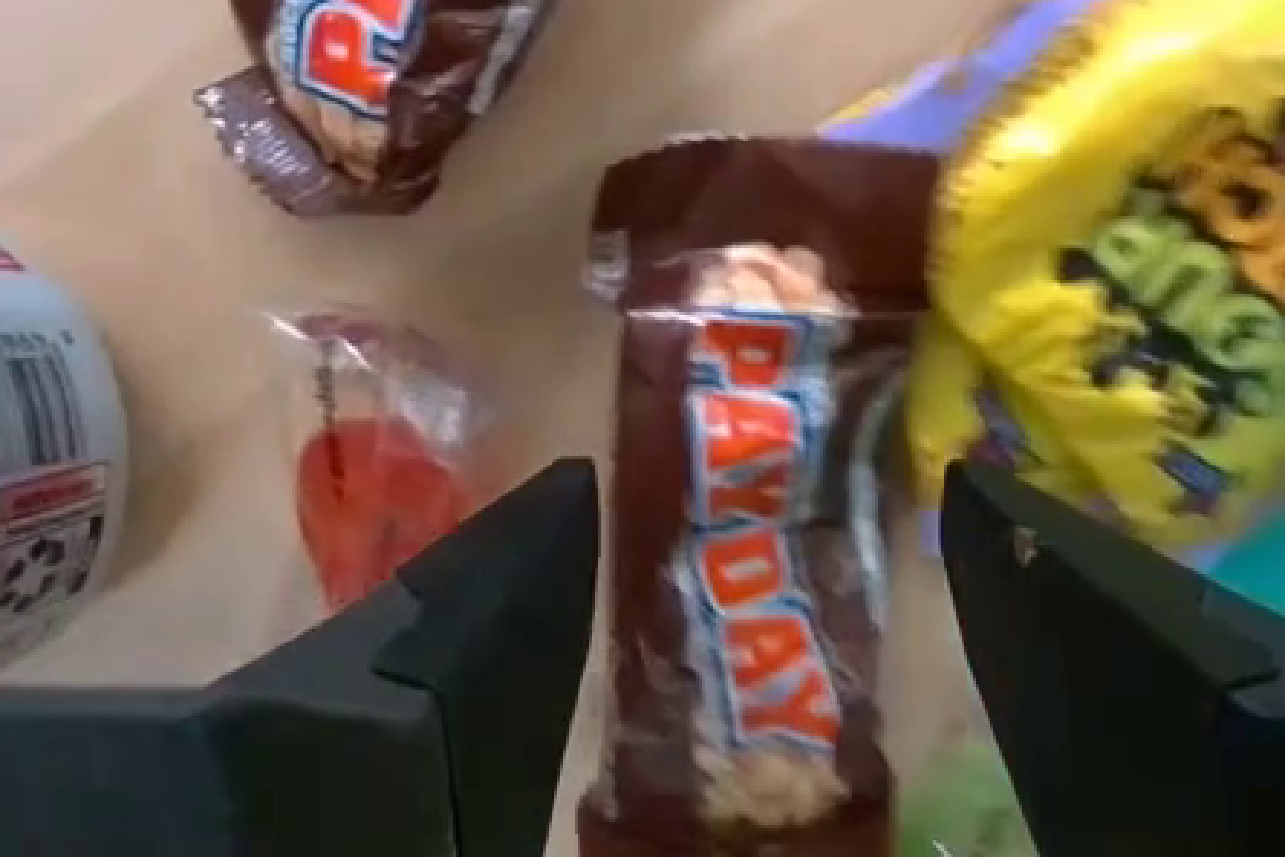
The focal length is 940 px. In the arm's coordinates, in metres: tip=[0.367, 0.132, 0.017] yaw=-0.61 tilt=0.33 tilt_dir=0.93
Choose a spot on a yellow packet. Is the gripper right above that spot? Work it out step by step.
Yellow packet: pixel (1182, 252)
Spot straight below the gripper: (782, 507)
Offset right in the picture ≈ 0.043 m
Offset up in the picture ≈ 0.029 m
Picture right, in the arm's axes = (cos(yaw), sin(yaw)) = (cos(-0.61), sin(-0.61)) = (0.820, -0.573)
Picture up, in the arm's axes = (-sin(yaw), cos(yaw)) = (0.573, 0.820)
Move = offset right × picture right + offset up × picture up = 0.043 × (0.820, -0.573) + 0.029 × (0.573, 0.820) = (0.052, -0.001) m
Target = tip + move = (0.367, 0.132) + (0.052, -0.001) = (0.419, 0.131) m
Distance to move = √(0.052² + (-0.001)²) = 0.052 m
Lined up (within 0.02 m)? 0.052 ≥ 0.02, so no
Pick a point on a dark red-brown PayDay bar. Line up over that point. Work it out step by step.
Dark red-brown PayDay bar: pixel (734, 512)
Spot straight below the gripper: (782, 507)
Offset right in the picture ≈ -0.006 m
Offset up in the picture ≈ 0.000 m
Picture right, in the arm's axes = (cos(yaw), sin(yaw)) = (cos(-0.61), sin(-0.61)) = (0.820, -0.573)
Picture up, in the arm's axes = (-sin(yaw), cos(yaw)) = (0.573, 0.820)
Move = offset right × picture right + offset up × picture up = -0.006 × (0.820, -0.573) + 0.000 × (0.573, 0.820) = (-0.005, 0.003) m
Target = tip + move = (0.367, 0.132) + (-0.005, 0.003) = (0.362, 0.135) m
Distance to move = √((-0.005)² + 0.003²) = 0.006 m
Already lined up (within 0.02 m)? 0.006 < 0.02, so yes
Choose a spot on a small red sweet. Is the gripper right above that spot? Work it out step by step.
Small red sweet: pixel (359, 437)
Spot straight below the gripper: (782, 507)
Offset right in the picture ≈ -0.055 m
Offset up in the picture ≈ 0.007 m
Picture right, in the arm's axes = (cos(yaw), sin(yaw)) = (cos(-0.61), sin(-0.61)) = (0.820, -0.573)
Picture up, in the arm's axes = (-sin(yaw), cos(yaw)) = (0.573, 0.820)
Move = offset right × picture right + offset up × picture up = -0.055 × (0.820, -0.573) + 0.007 × (0.573, 0.820) = (-0.041, 0.037) m
Target = tip + move = (0.367, 0.132) + (-0.041, 0.037) = (0.326, 0.169) m
Distance to move = √((-0.041)² + 0.037²) = 0.055 m
Lined up (within 0.02 m)? 0.055 ≥ 0.02, so no
